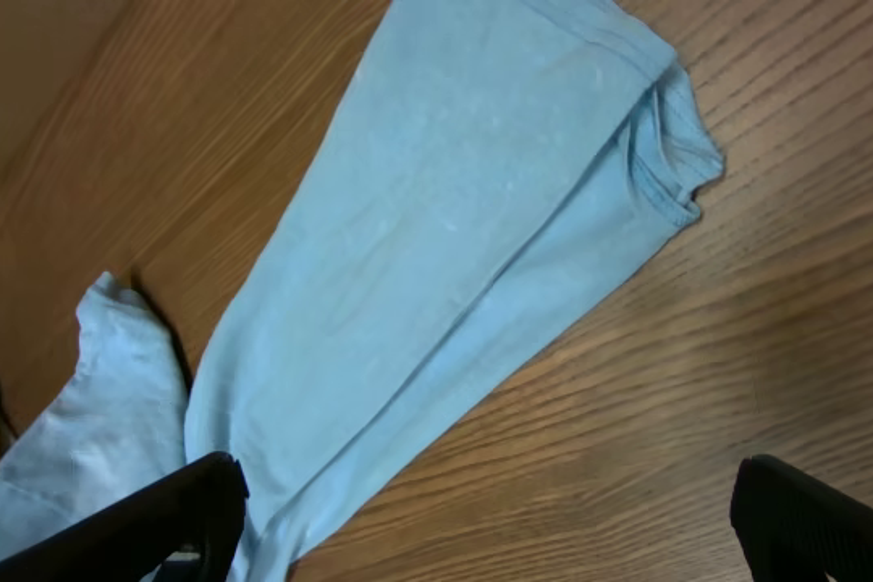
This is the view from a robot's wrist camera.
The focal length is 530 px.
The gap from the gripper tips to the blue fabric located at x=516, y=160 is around 21.2 cm.
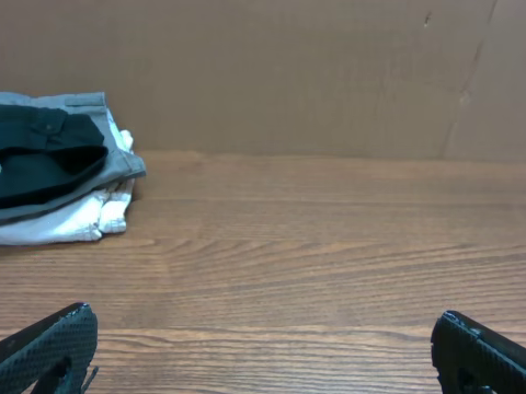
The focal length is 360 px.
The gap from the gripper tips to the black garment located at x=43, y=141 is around 37.7 cm.
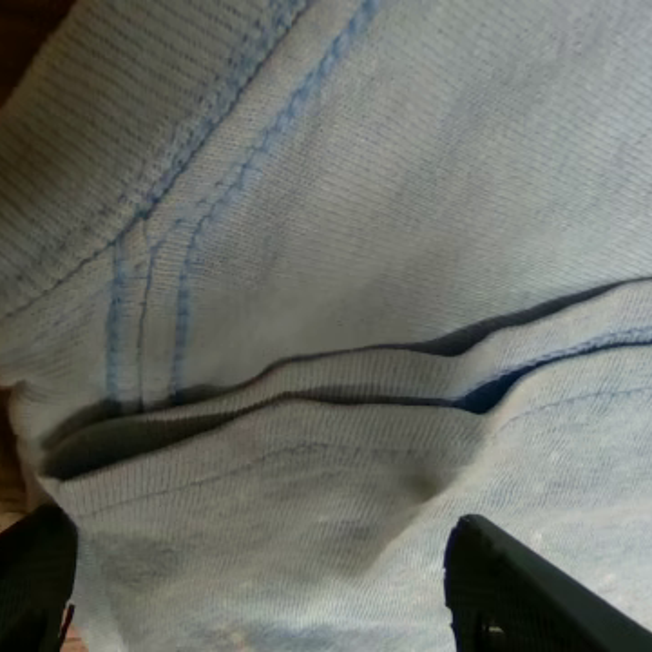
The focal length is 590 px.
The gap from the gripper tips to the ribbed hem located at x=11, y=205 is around 6.2 cm.
